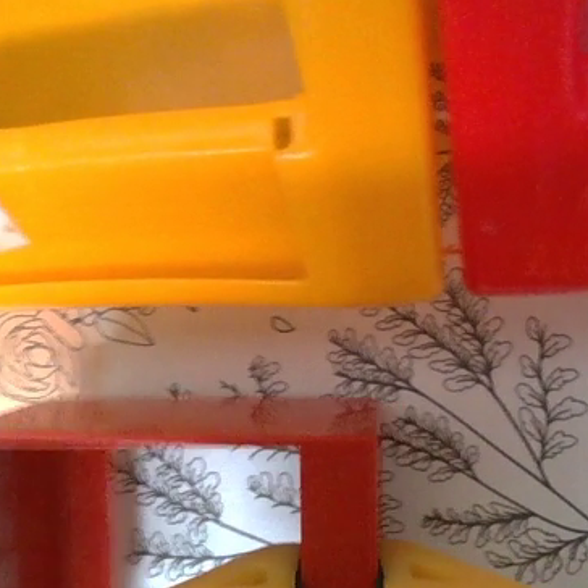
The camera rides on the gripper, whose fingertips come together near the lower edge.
Check the wrist cam and decide if the hand goes up or down to aim at the yellow bin near (272, 105).
Answer: up
camera to the yellow bin near (272, 105) distance pls
I need it in cm. Digits only.
Answer: 6.3
Left/right offset of the yellow bin near (272, 105) with respect to the end effector in cm?
Answer: left 0.7
